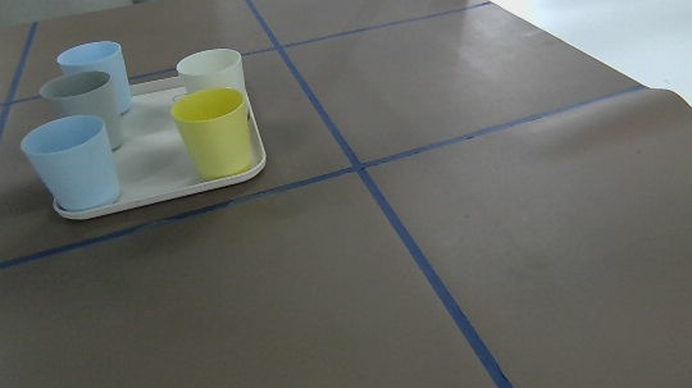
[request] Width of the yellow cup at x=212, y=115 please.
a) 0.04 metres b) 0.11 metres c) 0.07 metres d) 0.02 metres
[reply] c
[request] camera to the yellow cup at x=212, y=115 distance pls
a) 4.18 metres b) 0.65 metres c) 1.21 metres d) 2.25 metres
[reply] b
